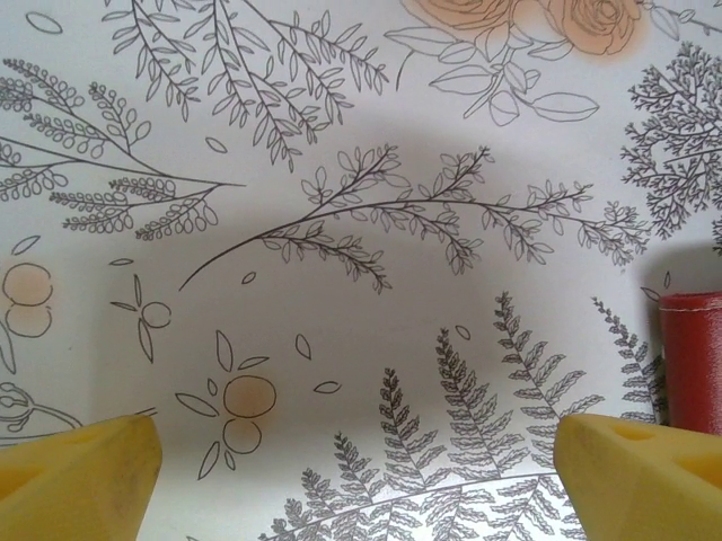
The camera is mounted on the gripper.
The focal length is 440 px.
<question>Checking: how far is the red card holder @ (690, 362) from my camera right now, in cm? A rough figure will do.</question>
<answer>roughly 12 cm</answer>
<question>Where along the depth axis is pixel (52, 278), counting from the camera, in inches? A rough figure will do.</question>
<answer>roughly 4 in</answer>
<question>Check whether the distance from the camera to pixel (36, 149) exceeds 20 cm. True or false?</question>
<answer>false</answer>
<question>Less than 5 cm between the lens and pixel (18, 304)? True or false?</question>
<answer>false</answer>
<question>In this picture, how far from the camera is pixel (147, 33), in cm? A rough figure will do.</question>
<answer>roughly 11 cm</answer>
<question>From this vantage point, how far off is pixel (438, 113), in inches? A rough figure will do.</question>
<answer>roughly 5 in</answer>
